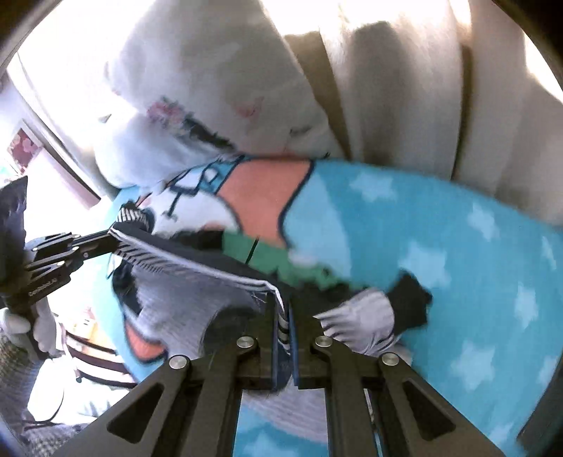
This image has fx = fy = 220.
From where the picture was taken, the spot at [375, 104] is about 19.5 cm away.
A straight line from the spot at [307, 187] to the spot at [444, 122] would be 19.5 cm long.
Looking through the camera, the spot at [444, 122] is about 15.9 cm away.
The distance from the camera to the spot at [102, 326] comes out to 28.1 cm.
